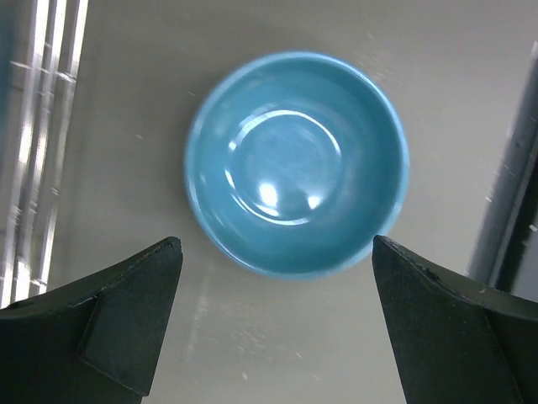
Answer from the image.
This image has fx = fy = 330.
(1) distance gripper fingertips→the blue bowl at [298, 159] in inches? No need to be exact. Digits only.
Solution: 3
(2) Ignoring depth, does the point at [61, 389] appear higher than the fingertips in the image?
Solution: no
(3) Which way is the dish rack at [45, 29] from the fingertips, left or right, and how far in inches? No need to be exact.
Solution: left: 5
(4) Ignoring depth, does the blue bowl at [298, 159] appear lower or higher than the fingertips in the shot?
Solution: higher
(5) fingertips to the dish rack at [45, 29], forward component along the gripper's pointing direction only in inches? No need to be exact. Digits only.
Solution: 4
